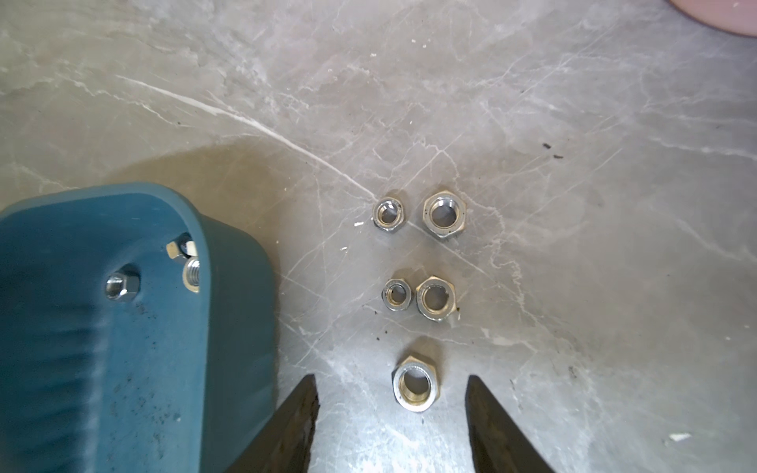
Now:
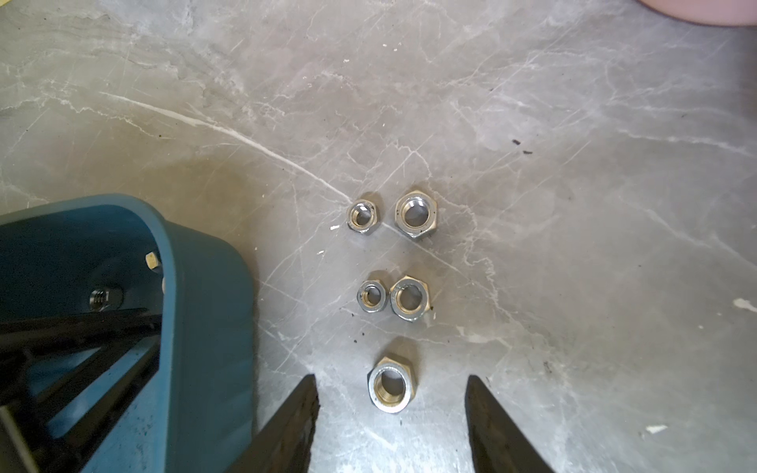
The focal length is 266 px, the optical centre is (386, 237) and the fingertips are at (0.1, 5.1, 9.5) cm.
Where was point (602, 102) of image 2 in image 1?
[636, 109]
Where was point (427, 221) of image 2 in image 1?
[456, 222]
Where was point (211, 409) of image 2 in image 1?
[239, 402]
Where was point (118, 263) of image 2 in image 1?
[136, 251]
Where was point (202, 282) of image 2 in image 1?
[233, 275]
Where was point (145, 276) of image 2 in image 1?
[164, 265]
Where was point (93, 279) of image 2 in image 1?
[109, 266]
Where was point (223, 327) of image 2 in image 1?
[250, 320]
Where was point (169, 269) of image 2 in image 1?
[204, 262]
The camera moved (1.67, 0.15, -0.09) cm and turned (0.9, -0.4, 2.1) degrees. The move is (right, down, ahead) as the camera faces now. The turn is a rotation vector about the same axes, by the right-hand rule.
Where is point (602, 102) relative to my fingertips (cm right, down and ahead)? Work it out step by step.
Match in image 1: (636, 109)
Lens distortion: small
Without the rotation = (636, 109) rotated by (-0.9, 0.4, -2.1) degrees = (633, 104)
Disparity in x = 633 - 602 = 31 px
Pixels from centre = 633 - 386 = 247 px
Depth = (focal length · move right - pixels from centre · move ahead) / disparity = (266 · 1.67 - 247 · (-0.09)) / 31 = (444.22 - (-22.23)) / 31 = 466.45 / 31 = 15.0 cm
Right of the camera ≈ 12.2 cm
Down from the camera ≈ -7.1 cm
From the fingertips = (right, down, depth) - fingertips = (12.2, -7.1, 15.0) - (0.1, 5.1, 9.5) = (12.1, -12.2, 5.5) cm
If I closed now, would that point be between the fingertips? no
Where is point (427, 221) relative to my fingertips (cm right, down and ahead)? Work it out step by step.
Match in image 1: (456, 222)
Lens distortion: small
Without the rotation = (456, 222) rotated by (-0.9, 0.4, -2.1) degrees = (457, 224)
Disparity in x = 457 - 427 = 30 px
Pixels from centre = 457 - 386 = 71 px
Depth = (focal length · move right - pixels from centre · move ahead) / disparity = (266 · 1.67 - 71 · (-0.09)) / 30 = (444.22 - (-6.39)) / 30 = 450.61 / 30 = 15.0 cm
Right of the camera = (x - centre x) · depth / focal length = (427 - 386) · 15.0 / 266 = 2.3 cm
Down from the camera = (y - centre y) · depth / focal length = (221 - 237) · 15.0 / 266 = -0.9 cm
From the fingertips = (right, down, depth) - fingertips = (2.3, -0.9, 15.0) - (0.1, 5.1, 9.5) = (2.2, -6.0, 5.5) cm
If I closed now, would that point be between the fingertips? no
